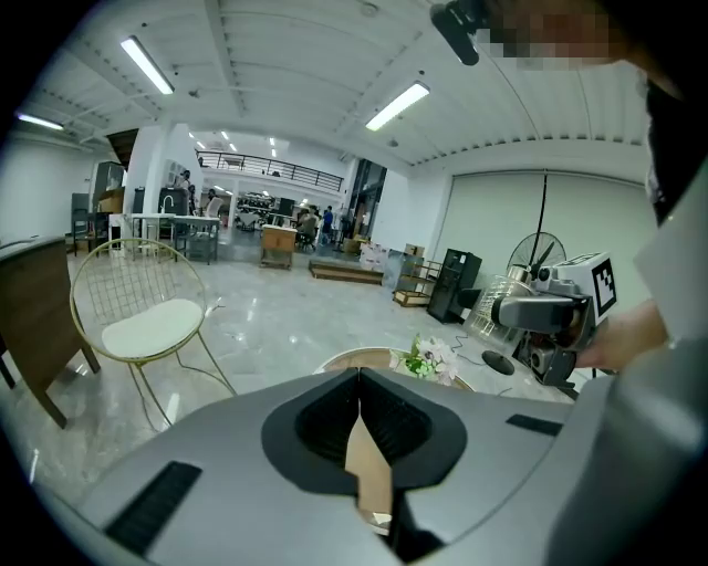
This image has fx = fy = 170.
**Question:** i need the depth for point (x=276, y=289)
**Answer:** About 6.9 feet.

**Question:** Estimate the distance between the camera and point (x=419, y=137).
**Answer:** About 7.5 feet.

**Question:** Compare point (x=306, y=335) with point (x=460, y=353): which one is closer to the camera?
**Answer:** Point (x=306, y=335).

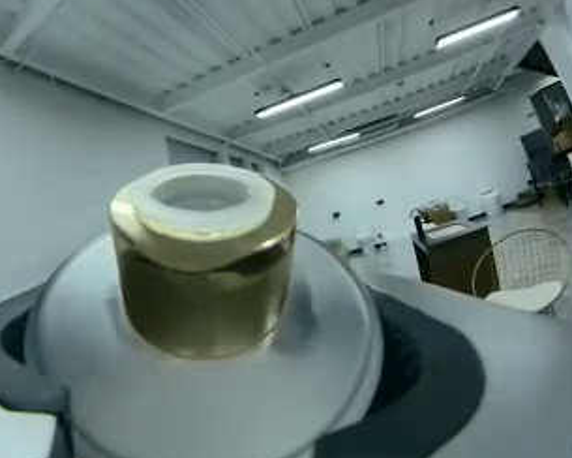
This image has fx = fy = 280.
**Question:** i need the depth for point (x=126, y=17)
**Answer:** About 5.0 feet.

**Question:** Estimate the distance between the camera and point (x=434, y=243).
**Answer:** About 7.1 feet.

**Question:** Compare point (x=242, y=38) with point (x=225, y=19): which one is closer to the camera?
**Answer:** Point (x=225, y=19).

